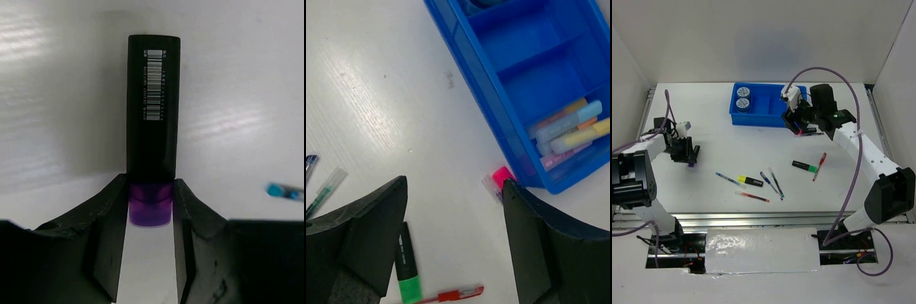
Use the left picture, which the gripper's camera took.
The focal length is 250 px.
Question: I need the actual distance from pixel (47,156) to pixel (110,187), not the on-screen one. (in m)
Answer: My estimate is 0.046 meters.

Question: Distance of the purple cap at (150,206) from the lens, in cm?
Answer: Maybe 13.9 centimeters.

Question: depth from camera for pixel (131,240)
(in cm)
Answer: Estimated at 18.9 centimeters.

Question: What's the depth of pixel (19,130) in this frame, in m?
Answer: Pixel (19,130) sits about 0.133 meters away.

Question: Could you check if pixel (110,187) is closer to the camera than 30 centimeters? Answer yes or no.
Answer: Yes.

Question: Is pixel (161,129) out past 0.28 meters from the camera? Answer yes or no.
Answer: No.

